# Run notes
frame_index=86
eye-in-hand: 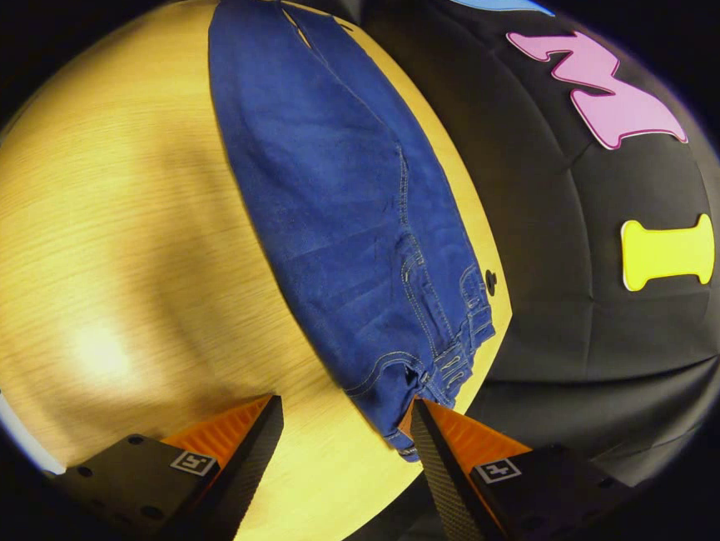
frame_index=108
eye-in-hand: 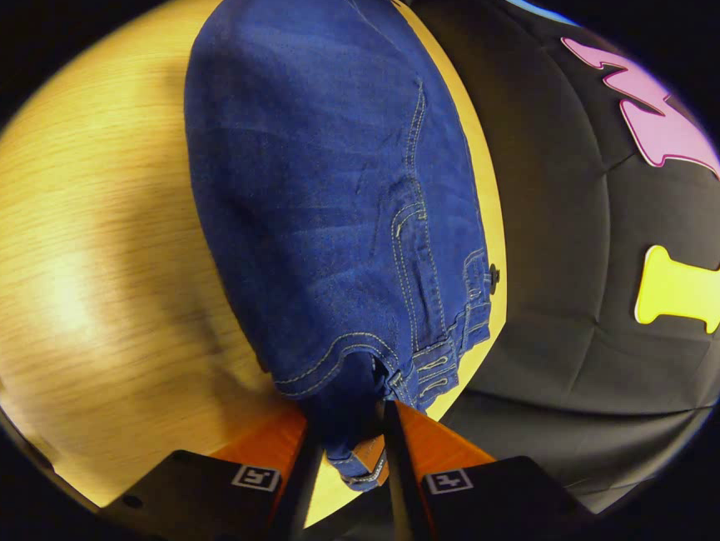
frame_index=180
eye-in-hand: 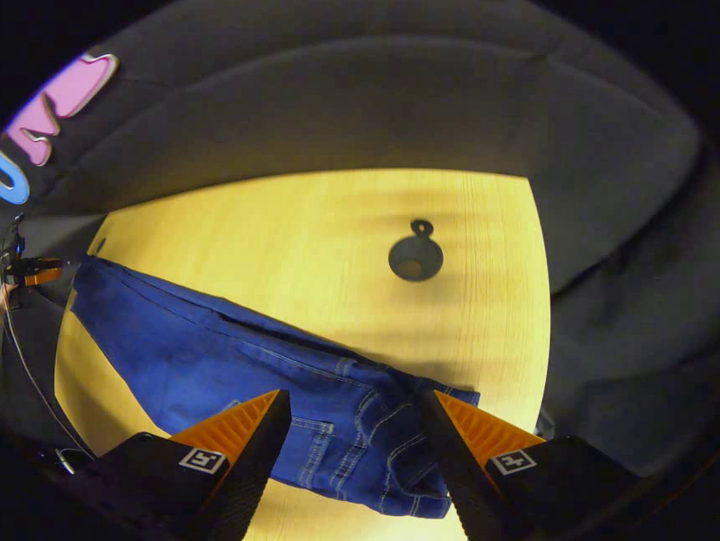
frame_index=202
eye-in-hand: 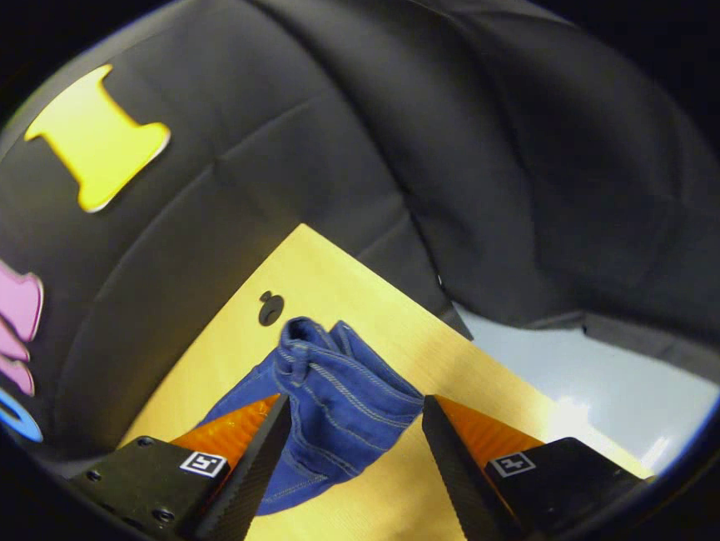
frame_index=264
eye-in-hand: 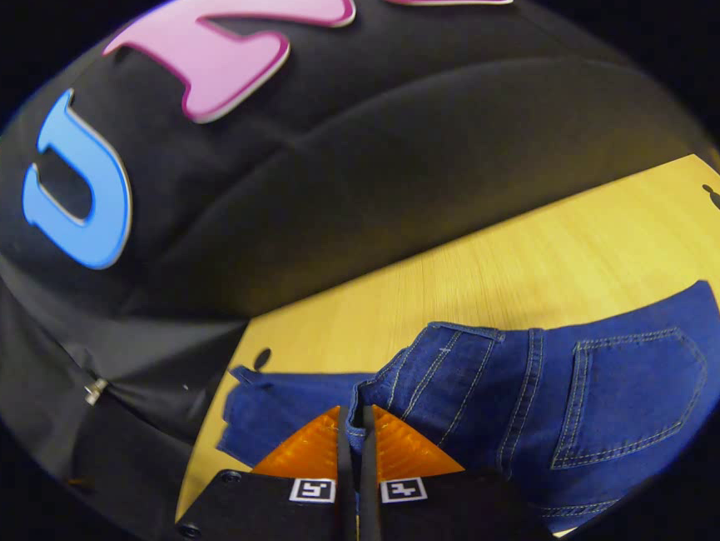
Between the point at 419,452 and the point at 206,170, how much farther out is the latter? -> 16.2 cm
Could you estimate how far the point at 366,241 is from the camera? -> 37.5 cm
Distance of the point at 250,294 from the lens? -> 47.0 cm
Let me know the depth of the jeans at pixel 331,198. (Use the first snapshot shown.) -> 19.9 cm
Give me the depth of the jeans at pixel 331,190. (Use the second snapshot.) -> 12.8 cm
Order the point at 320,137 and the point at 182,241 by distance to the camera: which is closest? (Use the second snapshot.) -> the point at 182,241
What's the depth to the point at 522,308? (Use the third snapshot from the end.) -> 22.4 cm
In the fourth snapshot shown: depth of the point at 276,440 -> 9.7 cm
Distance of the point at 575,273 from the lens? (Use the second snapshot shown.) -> 41.8 cm
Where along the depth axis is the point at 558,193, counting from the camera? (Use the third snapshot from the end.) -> 29.2 cm
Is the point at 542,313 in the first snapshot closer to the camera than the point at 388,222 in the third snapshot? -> no
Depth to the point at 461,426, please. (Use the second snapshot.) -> 50.9 cm
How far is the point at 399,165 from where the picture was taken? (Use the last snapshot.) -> 26.8 cm
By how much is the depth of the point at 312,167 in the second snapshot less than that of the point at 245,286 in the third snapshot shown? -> 19.1 cm
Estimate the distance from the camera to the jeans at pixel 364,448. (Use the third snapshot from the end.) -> 17.6 cm
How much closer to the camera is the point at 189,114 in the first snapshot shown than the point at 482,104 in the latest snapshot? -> 7.3 cm
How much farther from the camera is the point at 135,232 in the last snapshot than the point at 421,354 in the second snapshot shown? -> 11.7 cm
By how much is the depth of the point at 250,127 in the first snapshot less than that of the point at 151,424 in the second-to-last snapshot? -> 21.3 cm
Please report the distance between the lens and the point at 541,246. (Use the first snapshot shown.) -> 52.0 cm
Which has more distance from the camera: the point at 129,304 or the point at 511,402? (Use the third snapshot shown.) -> the point at 129,304
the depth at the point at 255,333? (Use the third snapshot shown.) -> 26.6 cm
